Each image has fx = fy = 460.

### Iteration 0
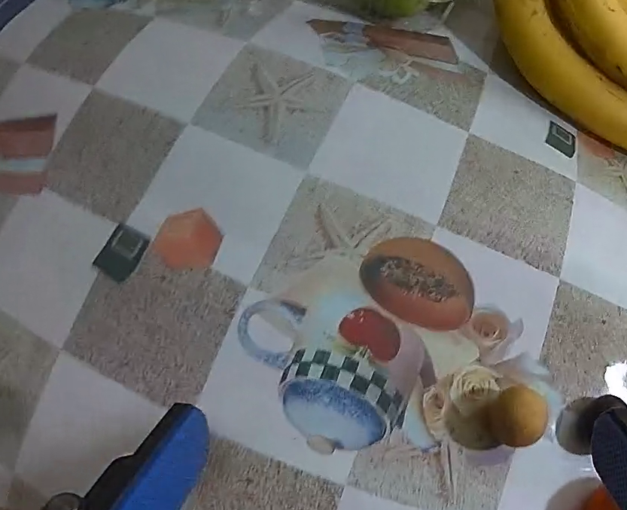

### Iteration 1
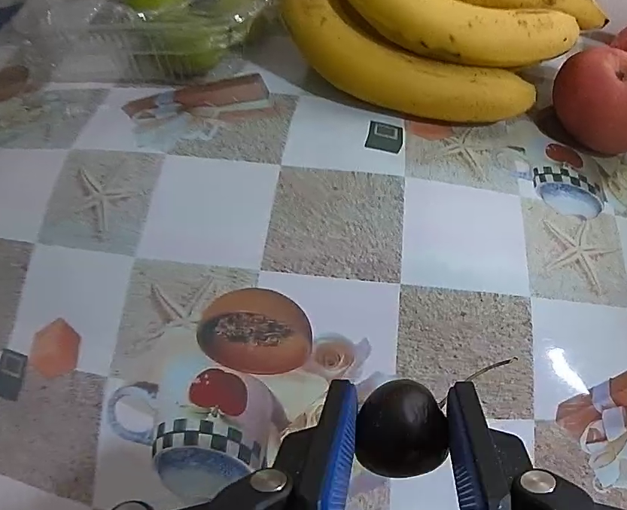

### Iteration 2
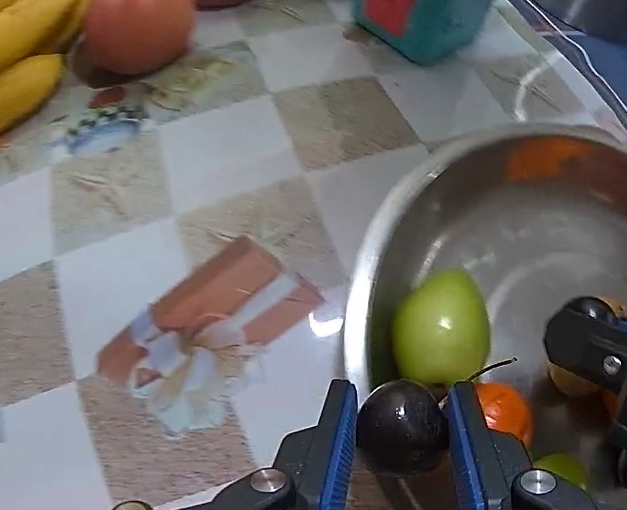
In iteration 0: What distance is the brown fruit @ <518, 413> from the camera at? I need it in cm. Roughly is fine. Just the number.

16

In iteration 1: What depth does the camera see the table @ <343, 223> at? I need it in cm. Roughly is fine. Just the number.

23

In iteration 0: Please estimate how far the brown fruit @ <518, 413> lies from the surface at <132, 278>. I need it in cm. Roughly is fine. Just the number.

17

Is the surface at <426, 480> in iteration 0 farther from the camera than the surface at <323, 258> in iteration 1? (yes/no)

No

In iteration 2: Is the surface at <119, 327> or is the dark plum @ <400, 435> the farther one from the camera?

surface at <119, 327>

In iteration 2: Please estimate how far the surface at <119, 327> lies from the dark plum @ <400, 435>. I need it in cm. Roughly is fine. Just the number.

14

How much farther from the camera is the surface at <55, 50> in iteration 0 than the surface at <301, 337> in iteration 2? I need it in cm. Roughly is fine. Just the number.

4

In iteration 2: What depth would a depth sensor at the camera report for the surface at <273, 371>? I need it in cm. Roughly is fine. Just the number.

19

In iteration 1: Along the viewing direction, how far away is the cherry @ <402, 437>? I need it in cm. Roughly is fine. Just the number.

11

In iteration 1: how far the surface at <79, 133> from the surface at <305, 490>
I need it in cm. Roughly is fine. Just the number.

27

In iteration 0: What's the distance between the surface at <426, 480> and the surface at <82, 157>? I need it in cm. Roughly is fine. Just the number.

22

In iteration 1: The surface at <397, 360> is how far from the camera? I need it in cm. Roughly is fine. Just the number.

20

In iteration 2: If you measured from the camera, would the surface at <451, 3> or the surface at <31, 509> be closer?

surface at <31, 509>

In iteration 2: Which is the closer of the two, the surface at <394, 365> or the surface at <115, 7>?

surface at <394, 365>

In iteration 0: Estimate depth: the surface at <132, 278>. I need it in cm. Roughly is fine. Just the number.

19

